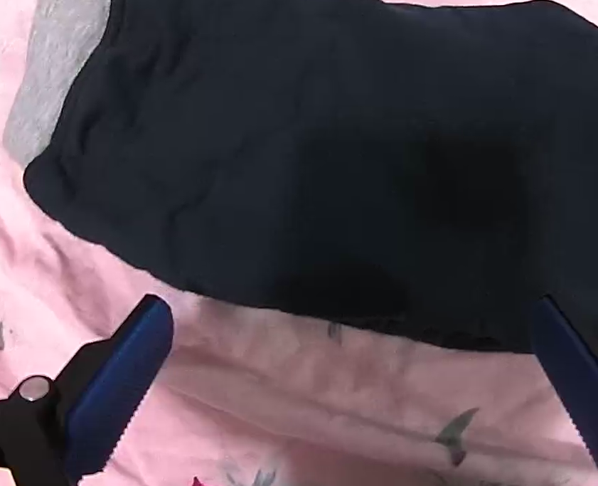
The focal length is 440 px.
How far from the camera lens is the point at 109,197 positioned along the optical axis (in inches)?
5.77

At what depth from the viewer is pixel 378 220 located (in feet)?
0.512

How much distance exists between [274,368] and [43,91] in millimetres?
142

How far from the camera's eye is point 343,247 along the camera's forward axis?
0.153 metres

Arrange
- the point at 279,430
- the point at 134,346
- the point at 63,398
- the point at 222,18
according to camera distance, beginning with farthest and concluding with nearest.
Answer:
the point at 222,18 → the point at 279,430 → the point at 134,346 → the point at 63,398

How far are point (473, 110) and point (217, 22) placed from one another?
113mm

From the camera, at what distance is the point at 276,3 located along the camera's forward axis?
0.164m

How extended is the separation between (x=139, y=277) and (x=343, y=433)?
0.323 ft

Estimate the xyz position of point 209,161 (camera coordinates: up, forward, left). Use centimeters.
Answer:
(2.9, 15.8, 3.3)

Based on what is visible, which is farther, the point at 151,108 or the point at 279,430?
the point at 151,108

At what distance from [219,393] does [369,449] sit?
5.4 cm

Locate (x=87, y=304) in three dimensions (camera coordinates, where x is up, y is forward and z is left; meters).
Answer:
(-0.028, 0.166, 0.088)

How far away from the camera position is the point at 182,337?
0.164 metres

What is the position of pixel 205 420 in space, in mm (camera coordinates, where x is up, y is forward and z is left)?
(-67, 153, 36)

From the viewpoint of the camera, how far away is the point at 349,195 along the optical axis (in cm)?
15.8

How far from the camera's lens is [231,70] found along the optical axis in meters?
0.165

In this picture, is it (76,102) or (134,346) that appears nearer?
(134,346)

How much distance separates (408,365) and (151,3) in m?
0.175

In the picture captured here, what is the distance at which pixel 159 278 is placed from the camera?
0.143 metres

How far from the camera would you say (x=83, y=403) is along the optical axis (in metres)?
0.073

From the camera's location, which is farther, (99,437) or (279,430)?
(279,430)

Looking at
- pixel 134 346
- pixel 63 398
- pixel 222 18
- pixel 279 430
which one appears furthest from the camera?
pixel 222 18

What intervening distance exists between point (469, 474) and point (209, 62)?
18.2 cm
